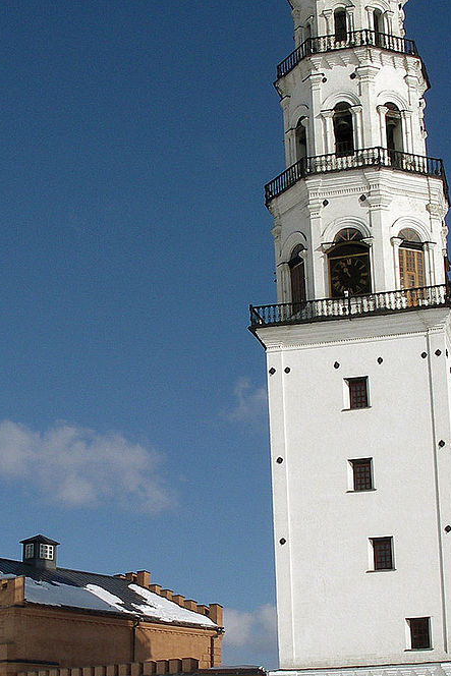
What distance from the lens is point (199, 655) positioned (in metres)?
57.1

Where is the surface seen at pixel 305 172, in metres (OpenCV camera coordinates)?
(2.64, -5.44, 39.17)

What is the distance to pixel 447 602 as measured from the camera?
33.8 meters

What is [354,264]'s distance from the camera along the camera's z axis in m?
38.0

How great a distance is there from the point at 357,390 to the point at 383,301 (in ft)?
9.47

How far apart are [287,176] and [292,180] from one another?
1.38ft

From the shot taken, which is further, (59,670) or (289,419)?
(59,670)

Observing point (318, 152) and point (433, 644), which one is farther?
point (318, 152)

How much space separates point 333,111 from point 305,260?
5.34 meters

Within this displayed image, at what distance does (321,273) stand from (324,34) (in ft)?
29.4

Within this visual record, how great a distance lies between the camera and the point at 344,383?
1440 inches

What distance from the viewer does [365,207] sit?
1500 inches

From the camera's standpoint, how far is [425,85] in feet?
136

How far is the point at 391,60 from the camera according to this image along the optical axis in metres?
40.6

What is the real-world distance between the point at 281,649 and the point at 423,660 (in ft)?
13.7

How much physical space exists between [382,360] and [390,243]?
3.92 metres

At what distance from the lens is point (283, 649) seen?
3473cm

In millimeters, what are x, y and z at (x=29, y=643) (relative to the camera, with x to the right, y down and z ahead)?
(-8073, 12584, 47243)

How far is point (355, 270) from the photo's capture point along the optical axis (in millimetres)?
37899

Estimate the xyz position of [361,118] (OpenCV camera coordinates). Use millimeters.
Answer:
(4486, -7224, 39431)
